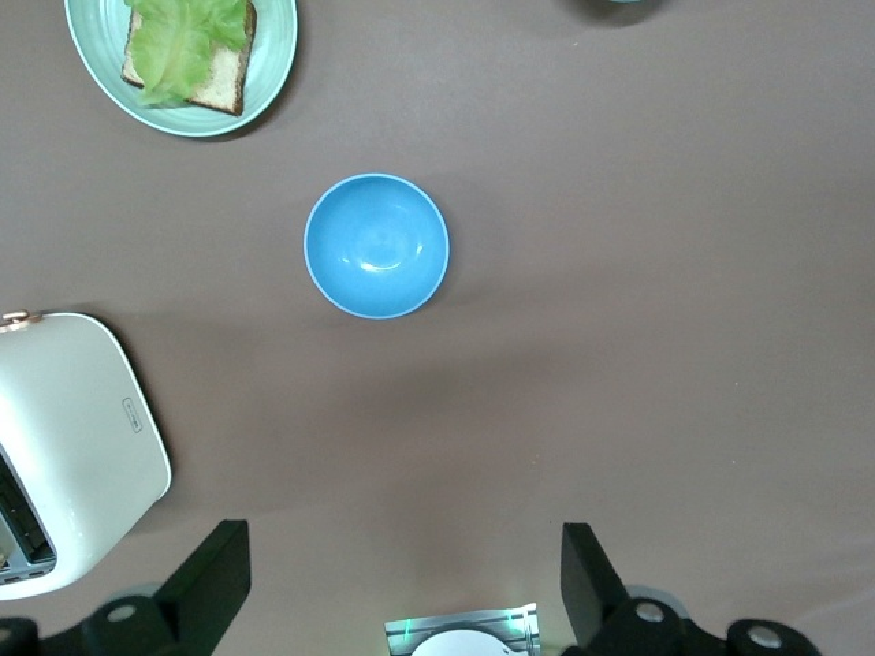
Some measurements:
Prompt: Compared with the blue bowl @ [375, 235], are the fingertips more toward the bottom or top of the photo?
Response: bottom

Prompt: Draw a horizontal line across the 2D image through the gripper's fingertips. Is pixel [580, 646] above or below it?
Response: below

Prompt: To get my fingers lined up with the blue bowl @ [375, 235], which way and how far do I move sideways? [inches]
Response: 2.2 inches to the left

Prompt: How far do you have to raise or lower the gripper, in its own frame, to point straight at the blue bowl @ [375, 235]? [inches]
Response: 5.0 inches up

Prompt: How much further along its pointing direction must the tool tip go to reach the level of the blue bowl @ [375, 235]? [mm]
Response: 370 millimeters

